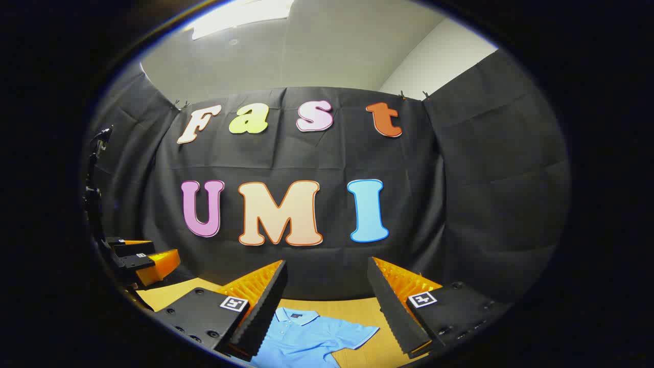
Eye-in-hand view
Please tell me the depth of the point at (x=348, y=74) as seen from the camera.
About 1849 mm
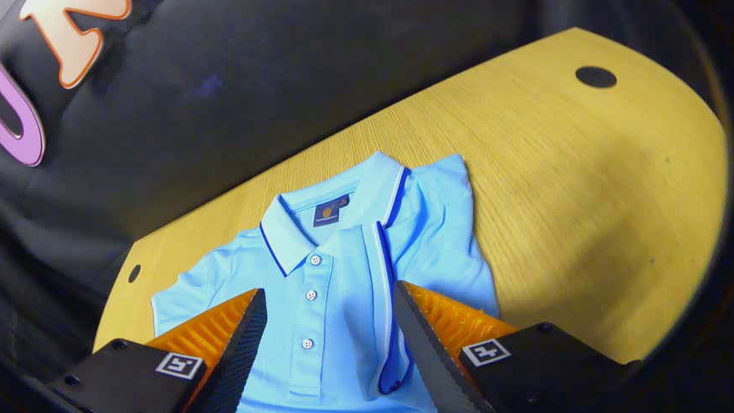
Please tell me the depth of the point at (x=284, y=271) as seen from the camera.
About 239 mm
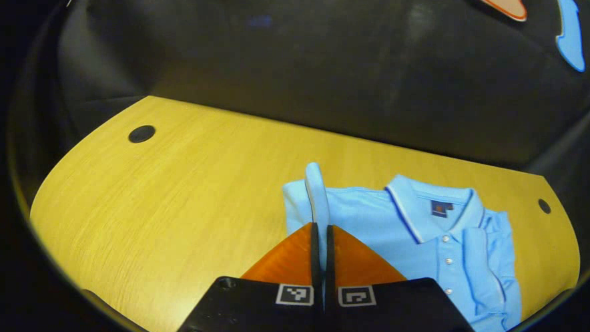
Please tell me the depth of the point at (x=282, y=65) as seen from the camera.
About 282 mm
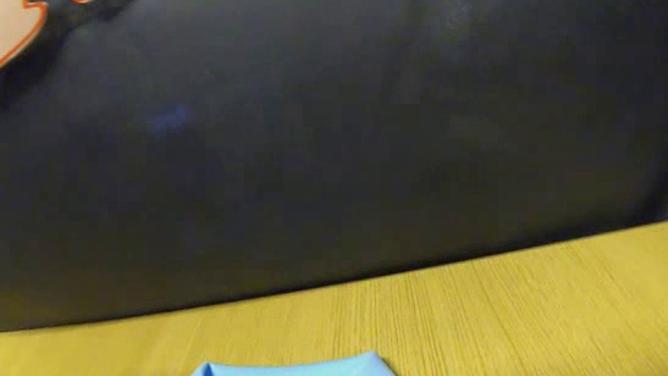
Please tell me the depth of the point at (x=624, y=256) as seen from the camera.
About 258 mm
